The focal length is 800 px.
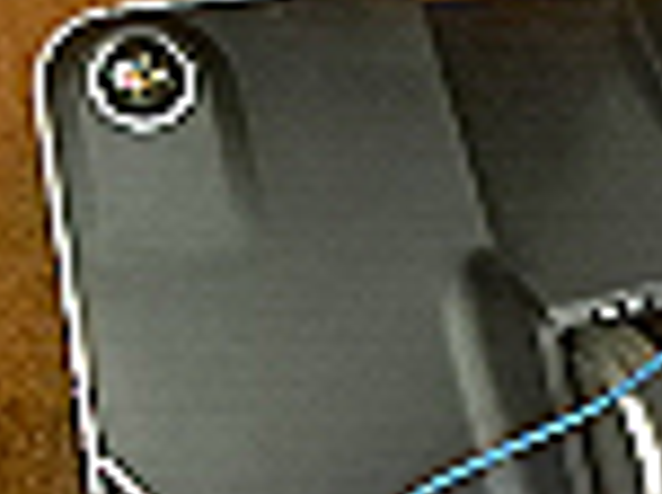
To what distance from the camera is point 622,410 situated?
0.351m

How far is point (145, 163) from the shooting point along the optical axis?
0.435 metres

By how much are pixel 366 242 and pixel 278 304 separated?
0.186ft

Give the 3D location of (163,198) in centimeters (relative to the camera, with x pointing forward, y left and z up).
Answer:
(43.2, 8.4, 2.5)

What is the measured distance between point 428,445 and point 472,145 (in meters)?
0.193

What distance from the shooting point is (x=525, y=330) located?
0.408 m

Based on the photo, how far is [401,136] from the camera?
451 millimetres

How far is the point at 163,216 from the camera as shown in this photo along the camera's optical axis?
0.430 metres

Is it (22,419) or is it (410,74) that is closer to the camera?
(410,74)

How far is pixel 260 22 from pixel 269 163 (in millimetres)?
87

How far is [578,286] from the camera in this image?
1.493 ft

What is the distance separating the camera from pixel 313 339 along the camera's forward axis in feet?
1.358

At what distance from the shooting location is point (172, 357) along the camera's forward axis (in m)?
0.410

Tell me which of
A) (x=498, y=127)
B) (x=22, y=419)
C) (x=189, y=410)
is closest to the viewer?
(x=189, y=410)

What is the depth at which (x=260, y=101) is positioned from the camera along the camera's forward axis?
0.452 m

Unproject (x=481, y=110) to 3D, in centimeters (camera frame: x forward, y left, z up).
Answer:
(50.4, -9.6, 8.7)

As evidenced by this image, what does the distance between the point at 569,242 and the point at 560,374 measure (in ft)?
0.345

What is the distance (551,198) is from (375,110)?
124 millimetres

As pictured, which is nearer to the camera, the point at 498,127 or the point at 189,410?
the point at 189,410

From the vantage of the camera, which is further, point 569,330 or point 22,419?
point 22,419

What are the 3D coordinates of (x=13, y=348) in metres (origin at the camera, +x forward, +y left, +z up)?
(0.689, 0.250, -0.082)

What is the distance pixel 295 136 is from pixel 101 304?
5.19 inches

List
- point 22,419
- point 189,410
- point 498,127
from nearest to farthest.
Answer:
point 189,410
point 498,127
point 22,419
